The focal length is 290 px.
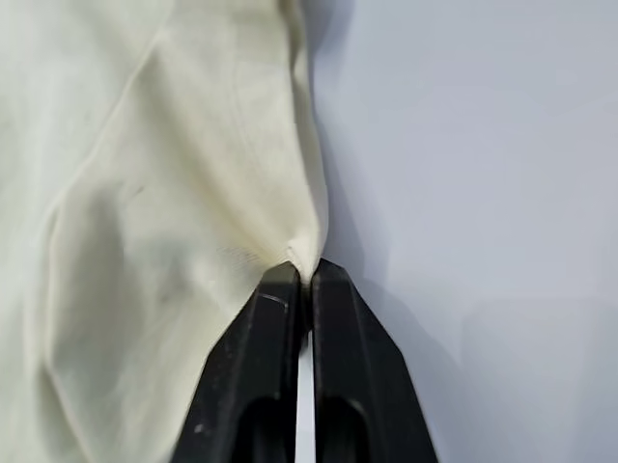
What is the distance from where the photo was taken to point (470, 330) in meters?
0.089

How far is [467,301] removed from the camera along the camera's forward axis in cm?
9.0

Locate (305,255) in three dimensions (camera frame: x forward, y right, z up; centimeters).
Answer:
(8.6, -0.1, -0.3)

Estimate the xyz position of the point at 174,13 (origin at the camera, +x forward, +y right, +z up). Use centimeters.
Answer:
(10.2, -4.7, 8.1)

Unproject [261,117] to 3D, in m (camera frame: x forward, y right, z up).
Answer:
(0.096, -0.015, 0.042)

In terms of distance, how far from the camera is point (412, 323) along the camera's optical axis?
92 mm

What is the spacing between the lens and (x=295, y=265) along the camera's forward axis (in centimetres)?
8.4

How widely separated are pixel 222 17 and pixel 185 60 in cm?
1.9

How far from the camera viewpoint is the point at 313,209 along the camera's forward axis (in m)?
0.090

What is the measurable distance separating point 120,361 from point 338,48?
12.4 cm

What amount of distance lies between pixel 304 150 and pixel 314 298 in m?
0.048

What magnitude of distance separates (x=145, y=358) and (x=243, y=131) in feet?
0.258

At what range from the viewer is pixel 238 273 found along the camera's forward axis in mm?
94

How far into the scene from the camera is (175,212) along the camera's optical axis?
99mm

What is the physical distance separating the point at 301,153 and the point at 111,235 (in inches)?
2.70

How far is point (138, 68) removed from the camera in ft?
0.349

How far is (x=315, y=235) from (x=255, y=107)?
0.047m

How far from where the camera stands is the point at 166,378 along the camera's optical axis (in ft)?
0.294
